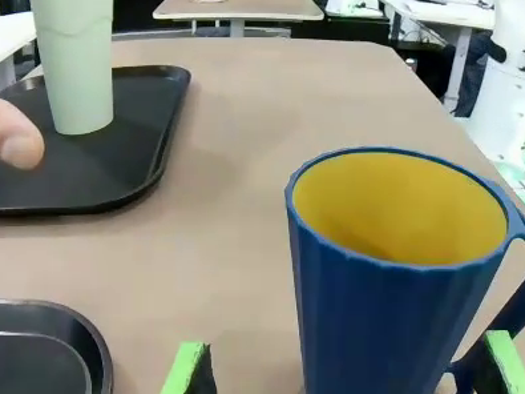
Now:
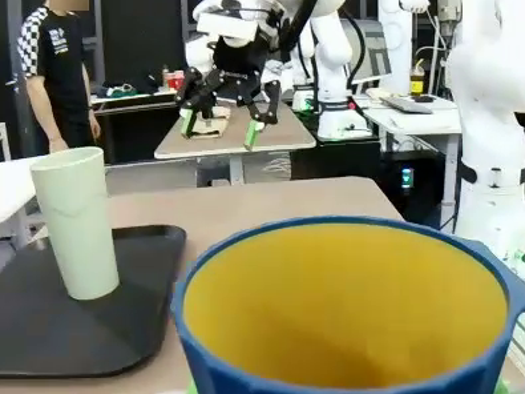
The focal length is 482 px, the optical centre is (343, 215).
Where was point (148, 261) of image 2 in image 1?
[147, 100]
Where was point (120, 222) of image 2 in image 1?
[120, 63]
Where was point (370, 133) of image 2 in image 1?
[381, 14]
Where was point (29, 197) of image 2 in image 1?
[19, 45]
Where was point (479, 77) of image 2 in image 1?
out of view
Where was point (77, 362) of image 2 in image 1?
[61, 198]
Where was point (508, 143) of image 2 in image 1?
out of view
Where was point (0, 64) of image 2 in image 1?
out of view
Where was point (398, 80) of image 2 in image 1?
out of view
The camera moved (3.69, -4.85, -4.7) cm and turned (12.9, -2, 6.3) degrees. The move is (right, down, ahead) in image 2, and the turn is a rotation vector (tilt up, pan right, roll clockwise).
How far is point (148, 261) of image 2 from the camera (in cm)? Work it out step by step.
In image 1: (147, 100)
Lens distortion: too large to triangulate
Depth by eye ≈ 58.2 cm
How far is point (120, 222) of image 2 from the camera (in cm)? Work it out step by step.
In image 1: (120, 63)
Lens distortion: too large to triangulate
Depth by eye ≈ 71.6 cm
